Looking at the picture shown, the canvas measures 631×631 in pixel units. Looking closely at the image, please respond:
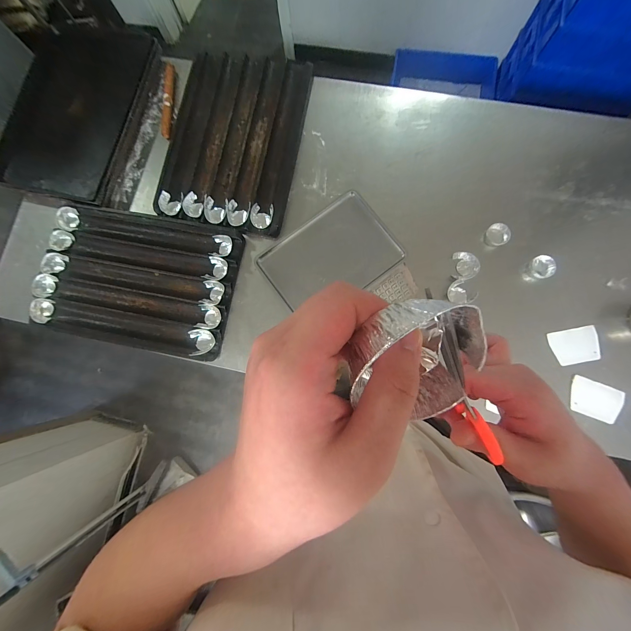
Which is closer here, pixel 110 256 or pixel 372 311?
pixel 372 311

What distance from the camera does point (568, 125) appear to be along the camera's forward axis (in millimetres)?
793

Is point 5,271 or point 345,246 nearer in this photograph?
point 345,246

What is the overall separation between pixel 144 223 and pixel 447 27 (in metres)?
2.102

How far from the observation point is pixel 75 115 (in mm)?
888

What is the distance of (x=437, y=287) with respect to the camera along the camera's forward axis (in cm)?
81.9

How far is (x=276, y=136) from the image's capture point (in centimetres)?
87.2

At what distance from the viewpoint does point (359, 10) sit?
1.617 meters

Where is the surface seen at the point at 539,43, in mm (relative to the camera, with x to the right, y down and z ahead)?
(1025, -1242, 1233)

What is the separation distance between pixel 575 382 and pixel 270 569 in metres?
0.968

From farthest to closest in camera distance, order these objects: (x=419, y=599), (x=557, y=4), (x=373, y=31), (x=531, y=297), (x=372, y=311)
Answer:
(x=373, y=31)
(x=557, y=4)
(x=531, y=297)
(x=419, y=599)
(x=372, y=311)

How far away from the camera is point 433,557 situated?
204 millimetres

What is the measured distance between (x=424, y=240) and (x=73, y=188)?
113.4cm

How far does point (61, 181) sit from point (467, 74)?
2124mm

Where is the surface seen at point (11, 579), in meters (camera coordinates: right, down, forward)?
(-0.856, 0.746, 0.761)

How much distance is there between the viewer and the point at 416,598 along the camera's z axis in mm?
180

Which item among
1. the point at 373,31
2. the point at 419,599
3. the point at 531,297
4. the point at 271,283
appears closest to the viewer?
the point at 419,599

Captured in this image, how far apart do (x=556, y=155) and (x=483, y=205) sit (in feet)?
0.788

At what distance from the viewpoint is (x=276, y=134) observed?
0.874m

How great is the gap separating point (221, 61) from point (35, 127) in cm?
64.9

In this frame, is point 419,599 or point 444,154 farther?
point 444,154

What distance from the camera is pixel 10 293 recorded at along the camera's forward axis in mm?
861

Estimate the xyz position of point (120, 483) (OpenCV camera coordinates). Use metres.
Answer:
(-1.081, 0.935, 1.498)
